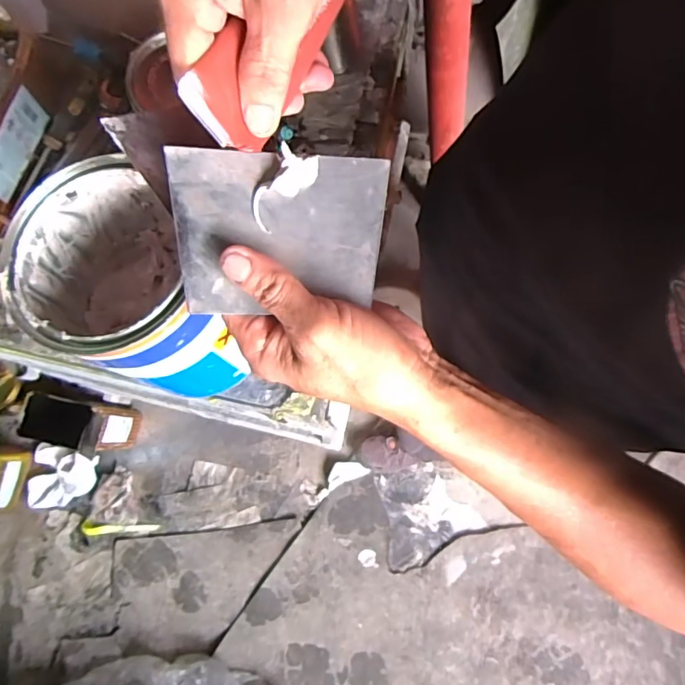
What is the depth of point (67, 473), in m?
1.26
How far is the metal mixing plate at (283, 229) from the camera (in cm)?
27.6
